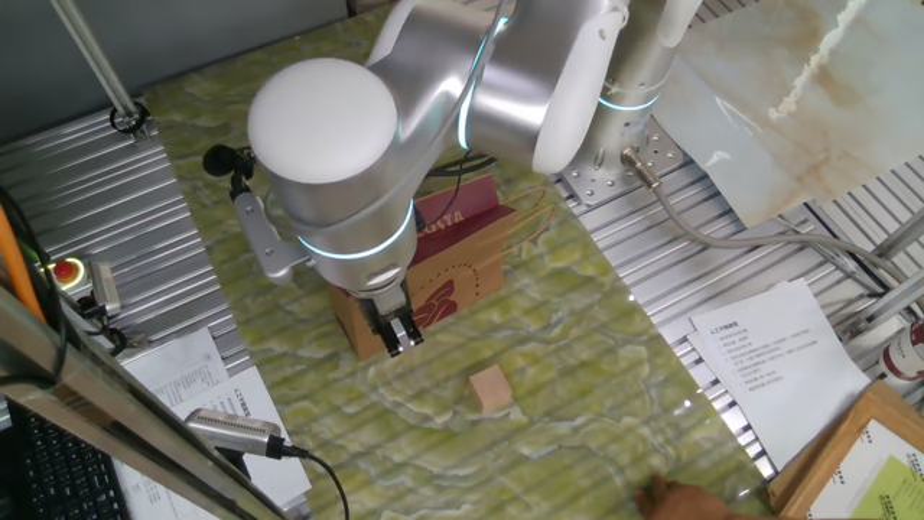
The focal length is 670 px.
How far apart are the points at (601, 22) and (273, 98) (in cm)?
23.7
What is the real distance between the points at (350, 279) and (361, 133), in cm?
19.2
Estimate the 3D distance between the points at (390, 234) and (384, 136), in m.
0.114
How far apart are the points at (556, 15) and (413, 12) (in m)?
0.102
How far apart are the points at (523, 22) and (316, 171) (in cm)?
18.8
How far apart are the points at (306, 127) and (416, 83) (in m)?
0.093
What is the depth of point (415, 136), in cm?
45.1
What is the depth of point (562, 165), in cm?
49.3
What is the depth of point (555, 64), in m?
0.460
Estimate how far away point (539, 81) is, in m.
0.459
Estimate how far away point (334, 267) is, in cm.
54.0
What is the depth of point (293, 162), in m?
0.397
